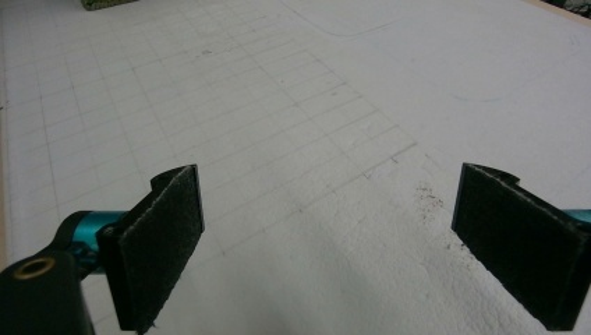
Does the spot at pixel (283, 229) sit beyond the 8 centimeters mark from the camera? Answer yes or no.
yes
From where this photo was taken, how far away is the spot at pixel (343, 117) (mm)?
The range from the camera to the spot at pixel (343, 117) is 222 millimeters.
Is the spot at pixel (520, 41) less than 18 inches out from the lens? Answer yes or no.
yes
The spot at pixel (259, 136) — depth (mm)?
The spot at pixel (259, 136) appears at a camera distance of 211 millimeters.
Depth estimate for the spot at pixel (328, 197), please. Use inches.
From the viewpoint of this photo, the spot at pixel (328, 197) is 7.1 inches away.
